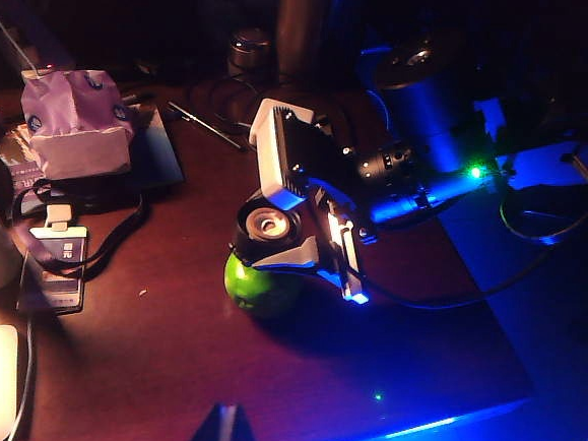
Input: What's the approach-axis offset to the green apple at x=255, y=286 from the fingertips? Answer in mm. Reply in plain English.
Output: Close to 293 mm.
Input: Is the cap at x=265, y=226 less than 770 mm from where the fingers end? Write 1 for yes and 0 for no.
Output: 1
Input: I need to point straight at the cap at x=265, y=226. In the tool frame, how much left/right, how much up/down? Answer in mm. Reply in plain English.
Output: Move the gripper 1 mm right and 123 mm down.
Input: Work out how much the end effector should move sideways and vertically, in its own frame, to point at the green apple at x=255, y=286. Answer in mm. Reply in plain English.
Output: You'd move 9 mm left and 183 mm down.
